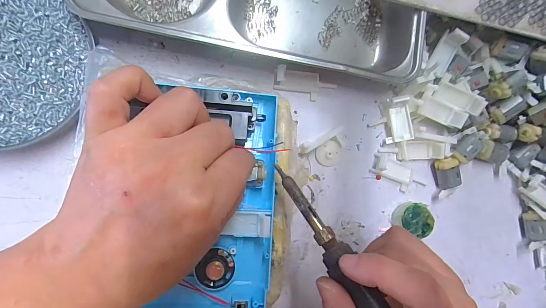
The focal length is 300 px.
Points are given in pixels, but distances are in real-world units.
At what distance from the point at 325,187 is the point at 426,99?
0.123 metres

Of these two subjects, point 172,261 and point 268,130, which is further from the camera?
point 268,130

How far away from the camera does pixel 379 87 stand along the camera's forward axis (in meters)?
0.293

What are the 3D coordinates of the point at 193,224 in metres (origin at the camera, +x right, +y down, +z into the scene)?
(-0.036, 0.032, 0.135)

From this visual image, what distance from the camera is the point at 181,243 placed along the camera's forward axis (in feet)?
0.449

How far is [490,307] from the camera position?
297mm

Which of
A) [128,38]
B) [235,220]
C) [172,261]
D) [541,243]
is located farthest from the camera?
[541,243]

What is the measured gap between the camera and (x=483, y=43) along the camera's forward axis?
292 mm

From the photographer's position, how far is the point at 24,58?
23.5cm

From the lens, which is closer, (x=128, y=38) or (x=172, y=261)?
(x=172, y=261)

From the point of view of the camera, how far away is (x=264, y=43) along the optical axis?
0.897ft

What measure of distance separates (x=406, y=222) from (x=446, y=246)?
65 millimetres

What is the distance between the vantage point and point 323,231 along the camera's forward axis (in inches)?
7.52

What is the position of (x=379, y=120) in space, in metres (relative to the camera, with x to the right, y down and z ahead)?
(0.103, -0.032, 0.290)

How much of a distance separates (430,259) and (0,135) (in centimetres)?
31.9

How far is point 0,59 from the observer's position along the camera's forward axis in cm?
23.2

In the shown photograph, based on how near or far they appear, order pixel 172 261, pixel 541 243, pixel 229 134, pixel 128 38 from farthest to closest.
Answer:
pixel 541 243, pixel 128 38, pixel 229 134, pixel 172 261

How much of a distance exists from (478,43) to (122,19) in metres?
0.320

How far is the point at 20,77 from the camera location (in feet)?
0.764

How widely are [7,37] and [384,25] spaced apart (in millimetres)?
318

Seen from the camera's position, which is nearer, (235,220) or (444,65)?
(235,220)

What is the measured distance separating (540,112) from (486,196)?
91 mm

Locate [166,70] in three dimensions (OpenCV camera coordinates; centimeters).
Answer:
(-9.3, -7.3, 26.2)
